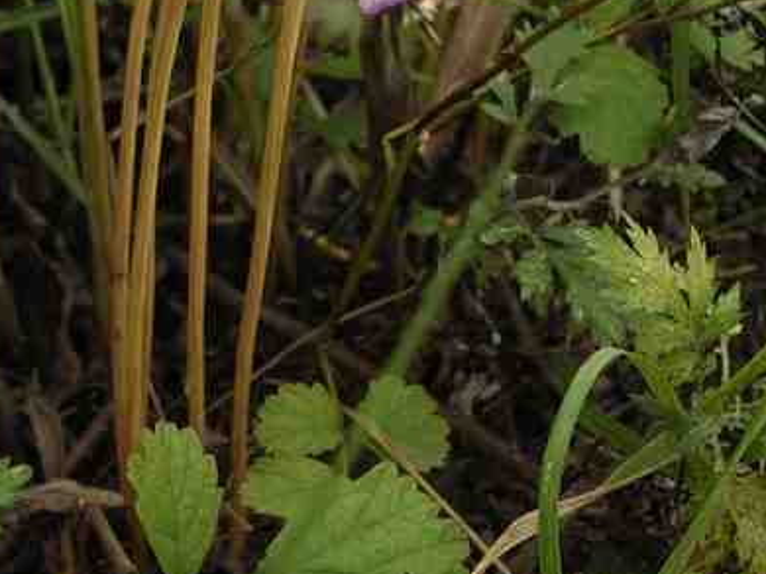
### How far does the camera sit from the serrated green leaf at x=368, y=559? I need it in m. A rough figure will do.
Looks like 0.59 m.

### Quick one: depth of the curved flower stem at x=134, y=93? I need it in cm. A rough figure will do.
It's roughly 60 cm from the lens.

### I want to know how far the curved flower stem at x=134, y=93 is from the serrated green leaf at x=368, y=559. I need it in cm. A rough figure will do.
Around 12 cm.

